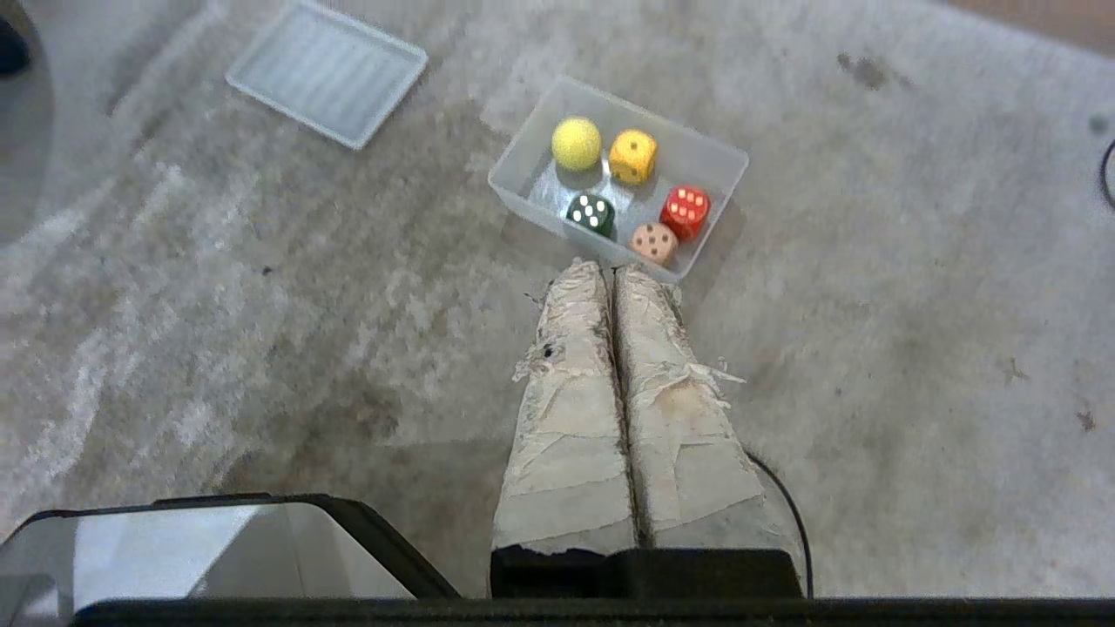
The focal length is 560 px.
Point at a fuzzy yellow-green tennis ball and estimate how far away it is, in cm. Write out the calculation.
Position in the image: (578, 142)
Edges: (576, 117), (576, 170)
Span in pixels = 170 - 117 = 53 px
Physical span ~ 6.5 cm
Depth = focal length * physical span / span in pixels = 560 * 6.5 / 53 = 68.7 cm
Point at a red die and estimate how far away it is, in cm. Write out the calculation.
Position in the image: (686, 201)
Edges: (675, 233), (694, 187)
Span in pixels = sqrt((694 - 675)**2 + (233 - 187)**2) = 50 px
Physical span ~ 5.9 cm
Depth = focal length * physical span / span in pixels = 560 * 5.9 / 50 = 66.1 cm
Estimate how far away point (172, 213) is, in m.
0.799
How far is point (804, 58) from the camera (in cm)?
77.6
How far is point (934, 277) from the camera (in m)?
0.671
